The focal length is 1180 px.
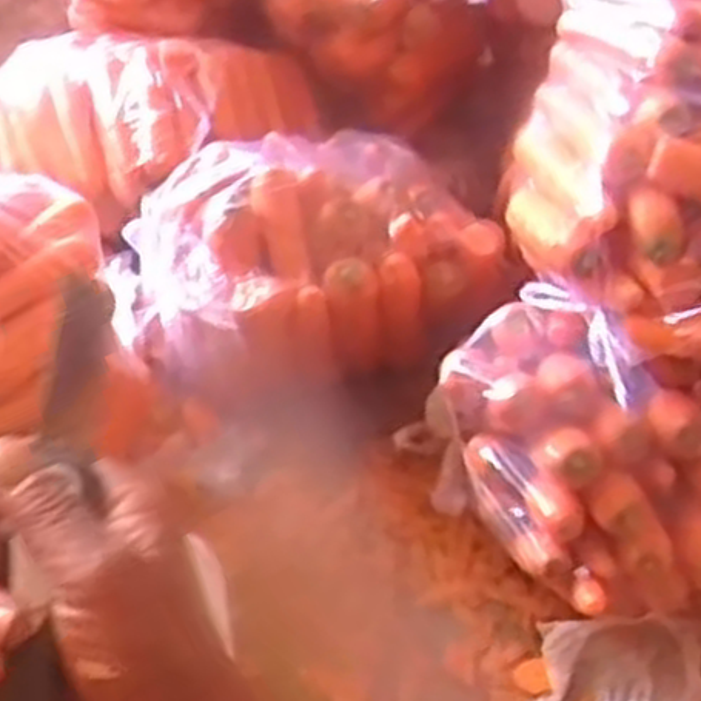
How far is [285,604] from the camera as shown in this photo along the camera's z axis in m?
1.011

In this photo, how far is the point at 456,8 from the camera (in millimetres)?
1242

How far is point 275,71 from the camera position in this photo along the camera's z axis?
4.175ft

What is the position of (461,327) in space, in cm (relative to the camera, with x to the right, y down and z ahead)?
(10.3, -2.2, 110.8)

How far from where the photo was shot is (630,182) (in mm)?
919

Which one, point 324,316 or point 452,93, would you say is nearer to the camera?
point 324,316

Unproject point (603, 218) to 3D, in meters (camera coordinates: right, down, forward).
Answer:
(0.194, -0.103, 0.913)

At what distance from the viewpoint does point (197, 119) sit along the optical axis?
1144 millimetres

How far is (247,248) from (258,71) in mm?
269

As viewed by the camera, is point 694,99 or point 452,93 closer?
point 694,99

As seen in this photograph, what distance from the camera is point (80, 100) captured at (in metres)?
1.167

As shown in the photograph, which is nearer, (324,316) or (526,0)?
(324,316)

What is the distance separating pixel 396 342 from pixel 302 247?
0.125 metres

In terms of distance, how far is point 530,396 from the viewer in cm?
93.8

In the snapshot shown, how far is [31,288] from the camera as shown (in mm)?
906

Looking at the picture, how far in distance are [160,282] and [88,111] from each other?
0.701 feet

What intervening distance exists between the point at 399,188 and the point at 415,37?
0.987 feet

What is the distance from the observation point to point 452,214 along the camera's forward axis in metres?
1.098

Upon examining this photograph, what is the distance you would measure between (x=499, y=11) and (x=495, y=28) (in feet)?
0.085

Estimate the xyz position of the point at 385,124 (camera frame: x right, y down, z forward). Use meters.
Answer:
(0.041, -0.263, 1.352)

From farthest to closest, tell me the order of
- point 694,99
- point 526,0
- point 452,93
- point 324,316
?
point 452,93, point 526,0, point 324,316, point 694,99

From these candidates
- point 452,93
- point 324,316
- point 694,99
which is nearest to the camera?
point 694,99

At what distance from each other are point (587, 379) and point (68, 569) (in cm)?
66.8
